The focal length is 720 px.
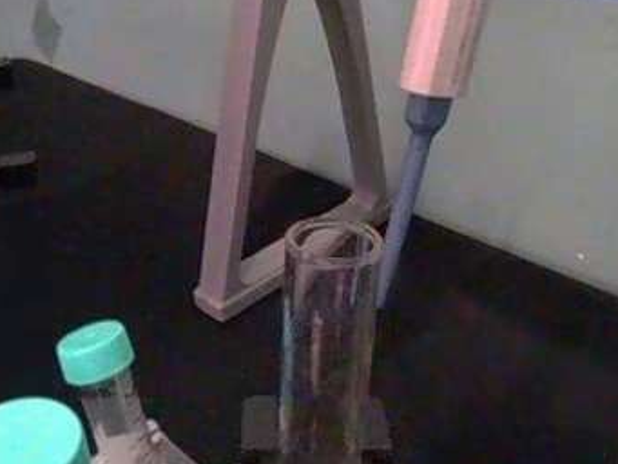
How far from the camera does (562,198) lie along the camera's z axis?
0.441 metres

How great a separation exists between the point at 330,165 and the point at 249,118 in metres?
0.202

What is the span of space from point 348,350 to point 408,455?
231 millimetres

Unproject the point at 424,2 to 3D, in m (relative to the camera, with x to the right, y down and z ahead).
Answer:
(0.043, -0.086, 0.263)

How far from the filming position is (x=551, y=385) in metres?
0.374

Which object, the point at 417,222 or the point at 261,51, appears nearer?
the point at 261,51

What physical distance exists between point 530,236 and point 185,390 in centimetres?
24.0

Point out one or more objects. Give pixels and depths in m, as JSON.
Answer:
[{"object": "open tube", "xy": [328, 338], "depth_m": 0.126}]

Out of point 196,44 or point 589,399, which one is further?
point 196,44

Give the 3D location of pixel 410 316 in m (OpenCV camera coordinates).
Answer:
(0.059, 0.049, 0.424)

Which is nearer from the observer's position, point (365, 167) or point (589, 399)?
point (589, 399)

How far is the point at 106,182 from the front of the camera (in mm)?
576

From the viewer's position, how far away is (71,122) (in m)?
0.678

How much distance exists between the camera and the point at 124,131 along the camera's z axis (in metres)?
0.659

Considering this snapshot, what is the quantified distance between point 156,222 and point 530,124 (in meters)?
0.267

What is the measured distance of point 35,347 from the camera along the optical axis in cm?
40.5

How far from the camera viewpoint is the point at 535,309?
0.427 meters

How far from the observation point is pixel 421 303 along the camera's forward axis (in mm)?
434
